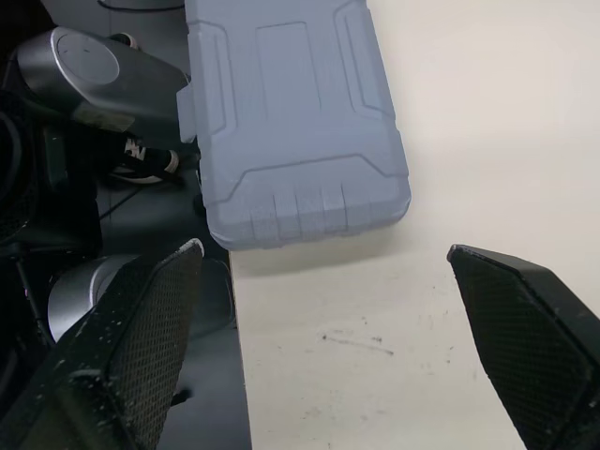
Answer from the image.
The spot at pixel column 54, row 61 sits 328 millimeters from the camera.
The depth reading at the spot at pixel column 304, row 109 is 207 millimeters.
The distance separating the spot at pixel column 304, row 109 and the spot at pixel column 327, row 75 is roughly 26 millimeters.
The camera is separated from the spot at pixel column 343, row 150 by 208 millimeters.
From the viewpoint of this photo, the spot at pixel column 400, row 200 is 207 millimeters away.
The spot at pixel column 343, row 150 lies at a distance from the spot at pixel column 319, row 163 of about 16 millimeters.
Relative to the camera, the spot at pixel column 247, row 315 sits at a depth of 230 millimeters.
